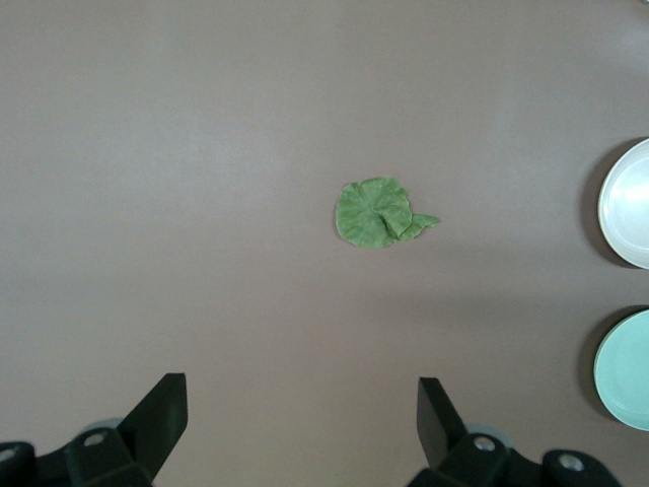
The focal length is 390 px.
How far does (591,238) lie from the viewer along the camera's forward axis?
598 millimetres

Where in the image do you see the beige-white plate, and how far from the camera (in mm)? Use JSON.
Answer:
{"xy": [629, 203], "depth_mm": 579}

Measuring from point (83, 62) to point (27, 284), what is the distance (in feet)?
1.17

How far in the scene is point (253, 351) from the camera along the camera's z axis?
0.63 meters

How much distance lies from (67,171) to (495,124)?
2.148 ft

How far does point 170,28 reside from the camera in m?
0.57

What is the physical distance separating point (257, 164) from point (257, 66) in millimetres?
144

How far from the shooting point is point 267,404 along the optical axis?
63.9 centimetres

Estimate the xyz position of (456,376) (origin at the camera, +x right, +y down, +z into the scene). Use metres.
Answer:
(0.207, 0.207, 0.628)

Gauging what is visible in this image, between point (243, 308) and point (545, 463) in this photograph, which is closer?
point (545, 463)

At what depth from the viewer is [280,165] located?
0.59 metres

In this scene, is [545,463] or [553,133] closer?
[545,463]

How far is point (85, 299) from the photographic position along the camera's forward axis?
0.62 m

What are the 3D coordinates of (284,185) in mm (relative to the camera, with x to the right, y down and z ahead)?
(-66, -95, 598)

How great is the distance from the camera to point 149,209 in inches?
23.84

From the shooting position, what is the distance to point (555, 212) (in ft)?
1.95

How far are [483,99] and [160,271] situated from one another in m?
0.56

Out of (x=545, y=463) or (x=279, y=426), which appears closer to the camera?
(x=545, y=463)
